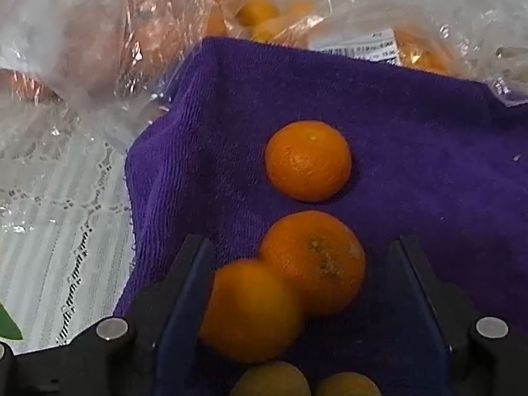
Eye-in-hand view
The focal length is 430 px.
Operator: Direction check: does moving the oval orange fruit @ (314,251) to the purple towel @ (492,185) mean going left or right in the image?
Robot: right
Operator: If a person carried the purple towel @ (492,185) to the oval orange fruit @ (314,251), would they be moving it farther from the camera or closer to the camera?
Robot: closer
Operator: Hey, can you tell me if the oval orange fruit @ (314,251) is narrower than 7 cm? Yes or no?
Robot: Yes
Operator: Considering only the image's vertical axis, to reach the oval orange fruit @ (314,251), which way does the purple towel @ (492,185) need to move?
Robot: down
